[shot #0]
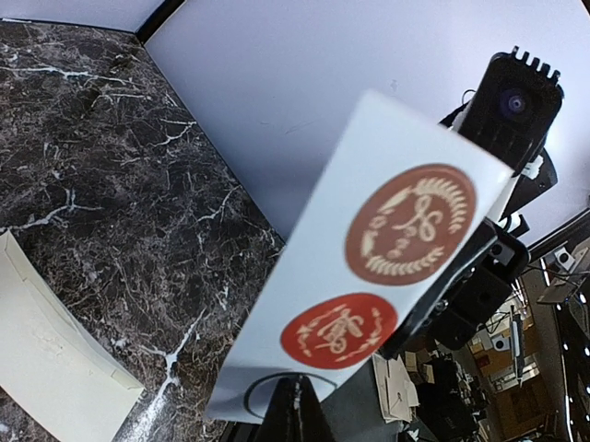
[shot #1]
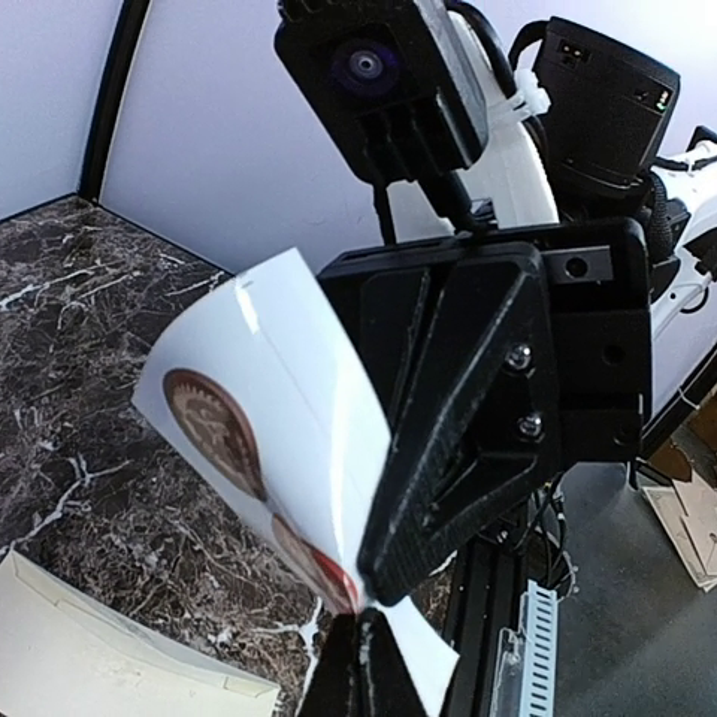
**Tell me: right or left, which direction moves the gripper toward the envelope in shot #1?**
left

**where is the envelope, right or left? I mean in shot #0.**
left

